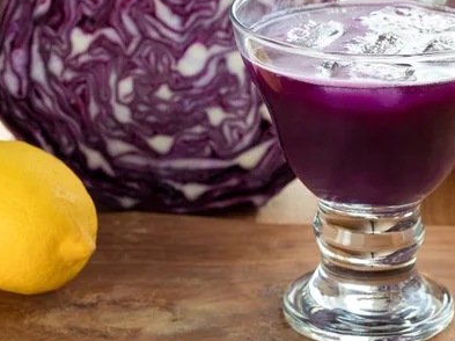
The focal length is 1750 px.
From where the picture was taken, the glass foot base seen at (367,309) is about 24.4 inches away.
